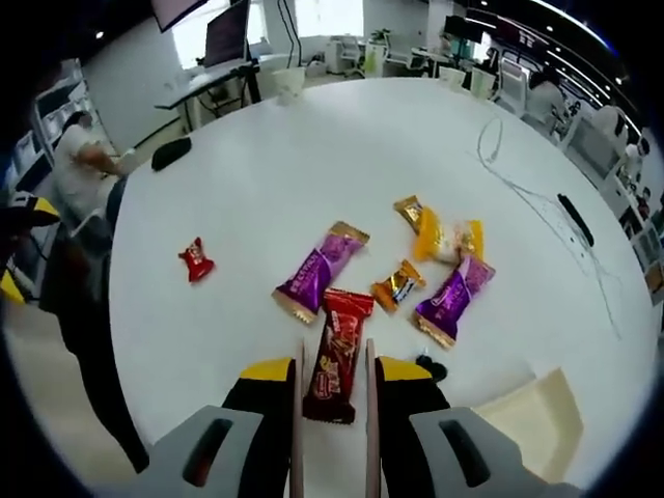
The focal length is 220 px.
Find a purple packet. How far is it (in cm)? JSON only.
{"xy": [298, 295], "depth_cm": 15.9}
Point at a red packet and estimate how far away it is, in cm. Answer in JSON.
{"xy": [347, 308], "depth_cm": 15.2}
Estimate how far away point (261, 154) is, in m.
0.284
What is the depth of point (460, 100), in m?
0.463
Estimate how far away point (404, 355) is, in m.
0.144
